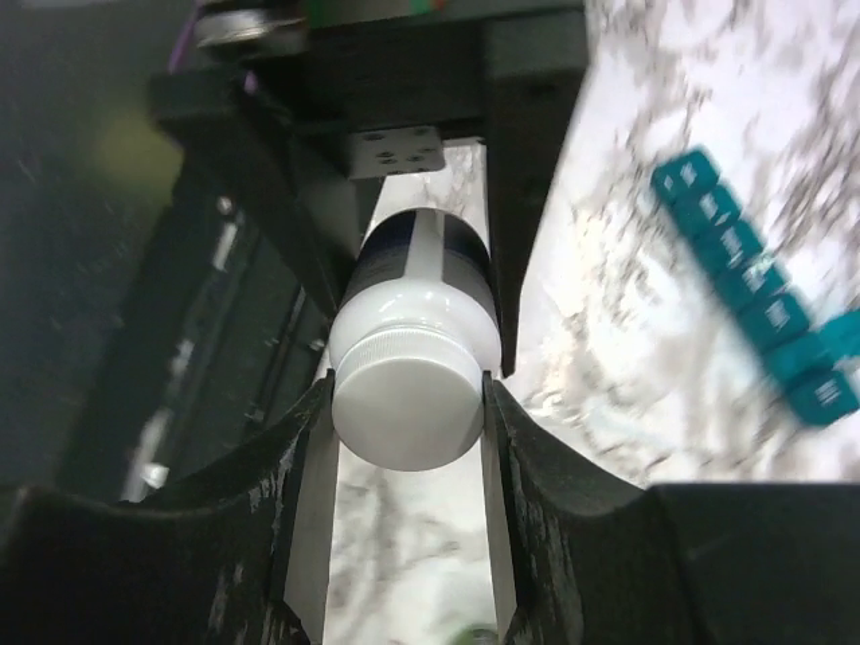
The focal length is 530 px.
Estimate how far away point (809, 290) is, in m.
0.368
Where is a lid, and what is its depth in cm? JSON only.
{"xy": [407, 410], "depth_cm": 13.1}
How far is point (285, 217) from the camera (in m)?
0.148
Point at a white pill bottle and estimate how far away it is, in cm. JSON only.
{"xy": [413, 341], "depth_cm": 12.7}
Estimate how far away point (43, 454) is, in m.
0.376
